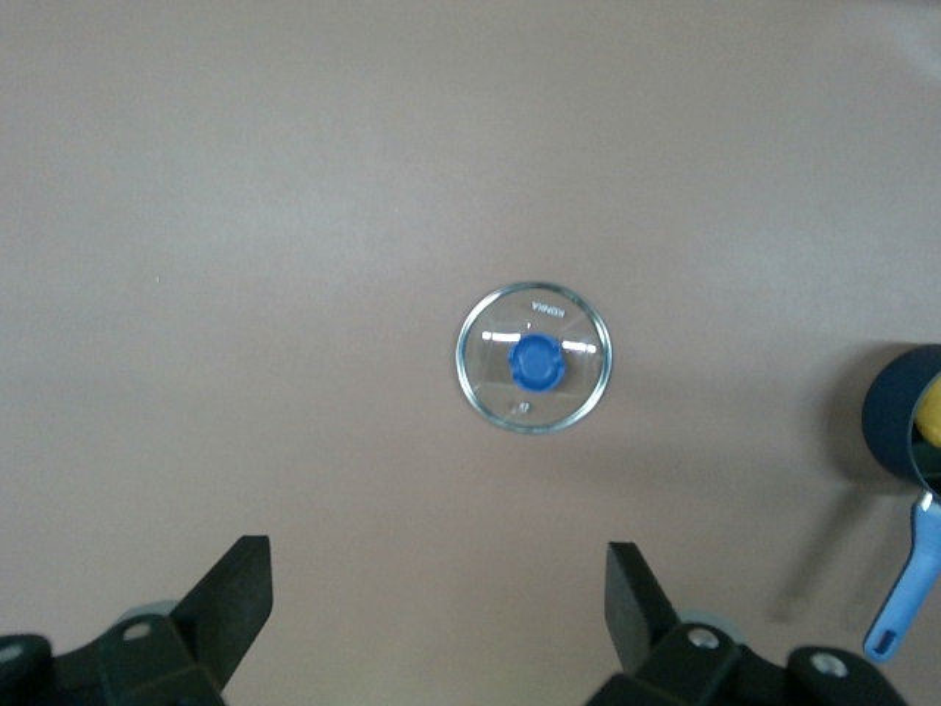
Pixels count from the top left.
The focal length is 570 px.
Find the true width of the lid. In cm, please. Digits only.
17.4
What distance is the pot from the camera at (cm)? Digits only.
56.5
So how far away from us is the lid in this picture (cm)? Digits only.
58.9
